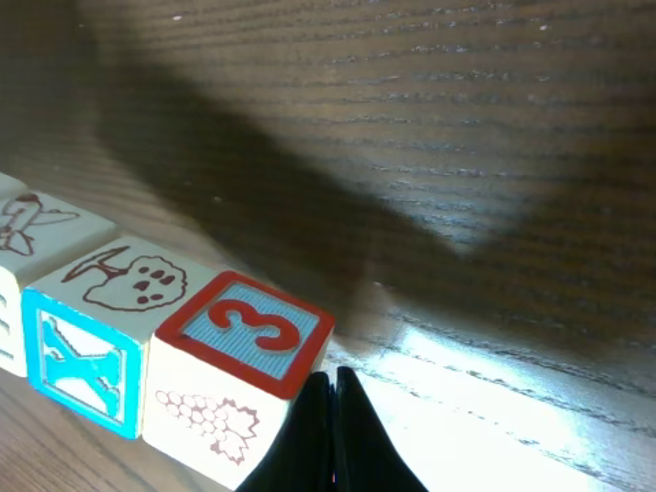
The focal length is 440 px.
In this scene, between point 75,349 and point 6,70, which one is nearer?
point 75,349

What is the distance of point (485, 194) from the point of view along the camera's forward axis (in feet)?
0.335

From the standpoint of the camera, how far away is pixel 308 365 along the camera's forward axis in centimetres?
9.0

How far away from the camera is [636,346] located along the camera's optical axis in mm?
93

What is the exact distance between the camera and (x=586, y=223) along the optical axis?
93 millimetres

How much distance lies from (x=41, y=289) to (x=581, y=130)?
0.394 feet

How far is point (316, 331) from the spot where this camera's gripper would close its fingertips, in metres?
0.016

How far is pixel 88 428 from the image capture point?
0.684ft

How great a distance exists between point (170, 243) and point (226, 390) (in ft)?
0.283

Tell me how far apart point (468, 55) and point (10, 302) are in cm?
11.9

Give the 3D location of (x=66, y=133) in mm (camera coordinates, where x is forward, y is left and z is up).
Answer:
(177, 106, 46)

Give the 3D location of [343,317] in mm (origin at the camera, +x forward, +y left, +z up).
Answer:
(127, -4, -20)

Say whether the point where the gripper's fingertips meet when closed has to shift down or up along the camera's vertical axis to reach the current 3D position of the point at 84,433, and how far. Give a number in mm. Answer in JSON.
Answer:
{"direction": "down", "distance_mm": 56}

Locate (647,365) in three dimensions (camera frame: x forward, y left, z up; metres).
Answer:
(0.092, -0.066, -0.025)

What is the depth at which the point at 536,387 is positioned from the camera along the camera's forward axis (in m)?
0.104

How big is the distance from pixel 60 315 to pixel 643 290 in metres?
0.122

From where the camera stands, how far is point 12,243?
107 mm

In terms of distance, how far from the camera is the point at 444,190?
107 millimetres

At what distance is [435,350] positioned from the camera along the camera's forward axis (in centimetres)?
11.5

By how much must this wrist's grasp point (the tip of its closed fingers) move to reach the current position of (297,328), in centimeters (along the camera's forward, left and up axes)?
(0.4, 0.5, 1.6)

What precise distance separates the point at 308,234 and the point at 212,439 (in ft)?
0.196

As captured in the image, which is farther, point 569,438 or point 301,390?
point 569,438

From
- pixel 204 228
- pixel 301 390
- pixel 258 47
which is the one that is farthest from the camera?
pixel 204 228

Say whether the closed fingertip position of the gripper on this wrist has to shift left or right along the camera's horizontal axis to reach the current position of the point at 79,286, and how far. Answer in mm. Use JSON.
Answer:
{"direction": "left", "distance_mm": 55}

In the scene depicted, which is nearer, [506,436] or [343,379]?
[343,379]

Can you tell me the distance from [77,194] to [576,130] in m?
0.178

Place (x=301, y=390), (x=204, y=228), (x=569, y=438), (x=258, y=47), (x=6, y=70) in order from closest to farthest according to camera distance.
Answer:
(x=301, y=390) < (x=569, y=438) < (x=258, y=47) < (x=204, y=228) < (x=6, y=70)
